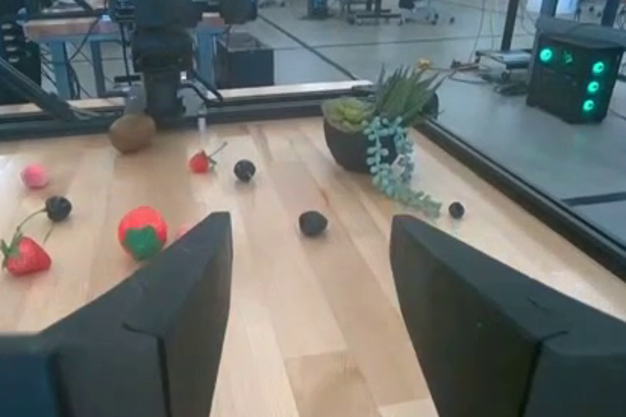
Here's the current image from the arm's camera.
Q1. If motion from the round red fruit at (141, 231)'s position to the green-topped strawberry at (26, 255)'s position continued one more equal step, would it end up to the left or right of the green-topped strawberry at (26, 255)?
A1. Left

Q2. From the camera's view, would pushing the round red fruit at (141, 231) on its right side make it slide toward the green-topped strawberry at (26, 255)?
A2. Yes

